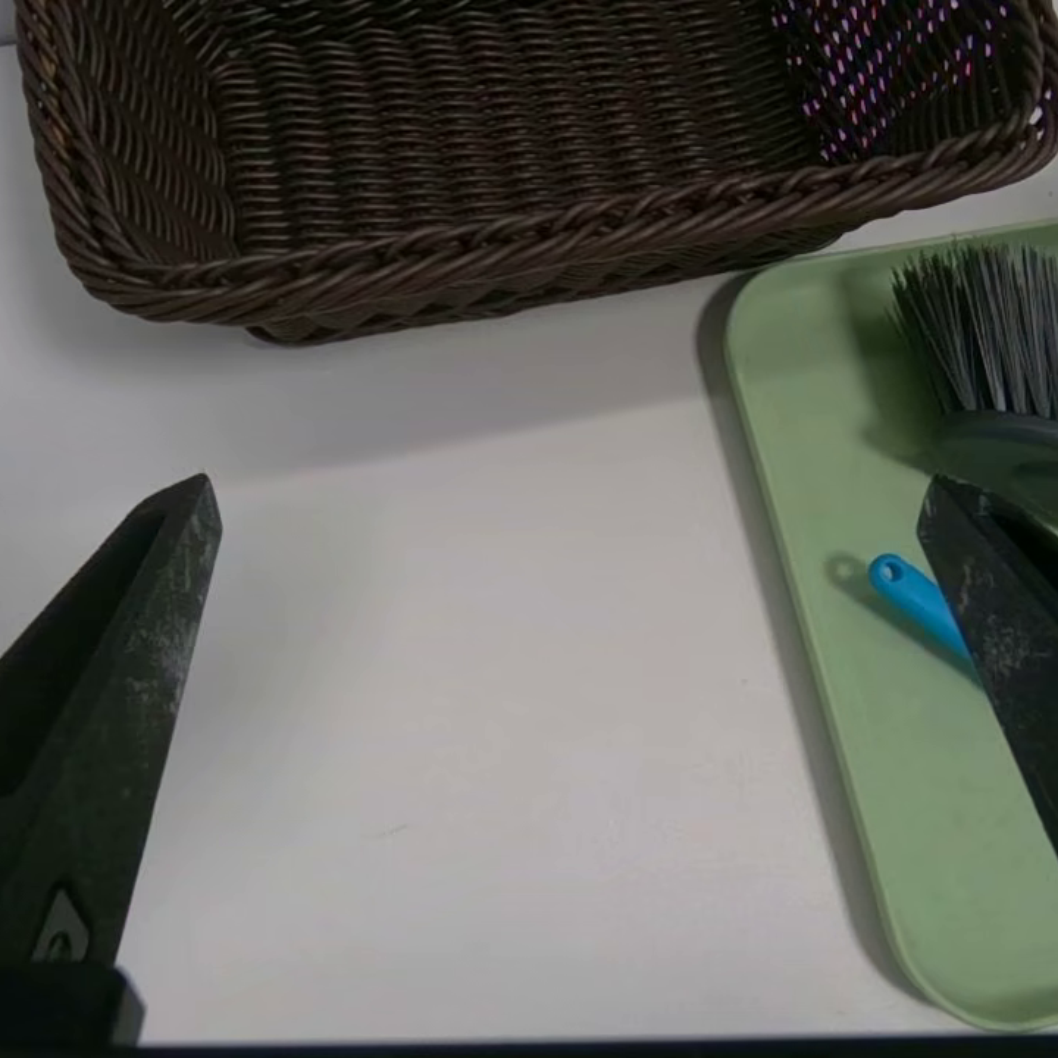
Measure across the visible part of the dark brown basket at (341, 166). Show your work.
Real size: about 28.2 cm
Edge pixels: (41, 171), (1033, 171)
Apparent size = 1033 - 41 = 992 px
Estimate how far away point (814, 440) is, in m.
0.349
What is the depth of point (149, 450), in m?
0.348
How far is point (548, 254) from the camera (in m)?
0.259
